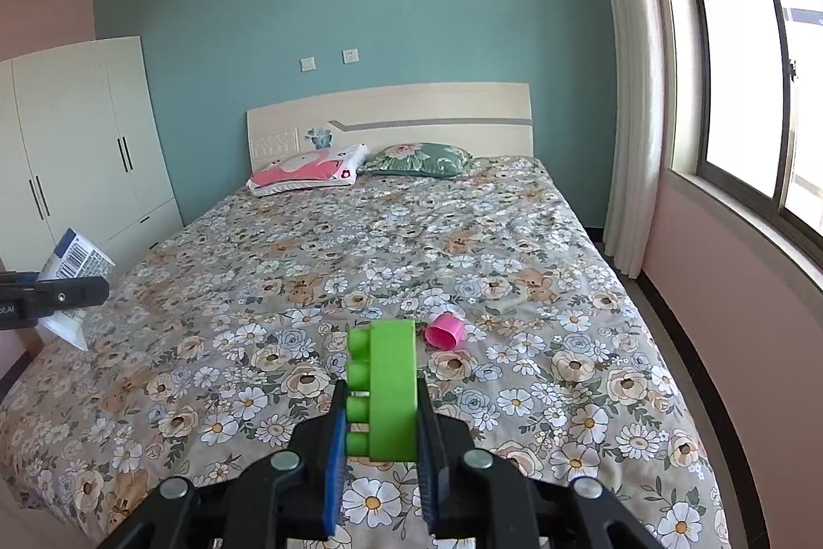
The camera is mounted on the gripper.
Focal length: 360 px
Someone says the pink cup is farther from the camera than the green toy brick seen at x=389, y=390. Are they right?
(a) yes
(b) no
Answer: (a)
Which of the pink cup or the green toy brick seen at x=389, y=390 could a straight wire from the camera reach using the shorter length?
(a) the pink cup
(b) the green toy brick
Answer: (b)
